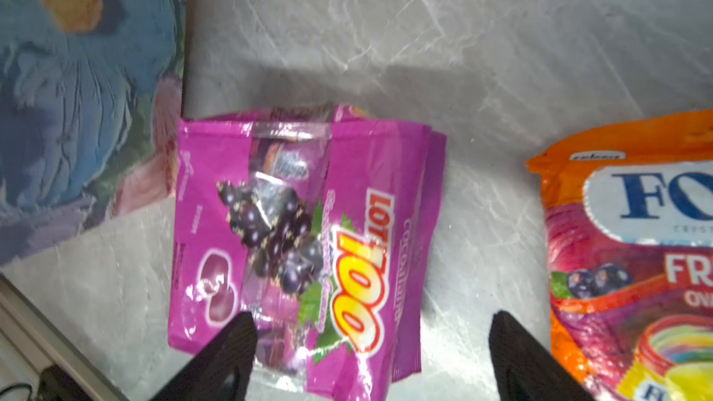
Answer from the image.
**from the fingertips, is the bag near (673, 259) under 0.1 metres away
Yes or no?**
no

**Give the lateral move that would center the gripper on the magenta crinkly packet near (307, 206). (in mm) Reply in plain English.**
The lateral offset of the magenta crinkly packet near (307, 206) from the gripper fingertips is 36 millimetres to the left.

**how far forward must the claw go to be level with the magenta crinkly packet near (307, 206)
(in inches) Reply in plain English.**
Only counting the approach direction, the magenta crinkly packet near (307, 206) is forward of the fingertip plane by 2.6 inches.

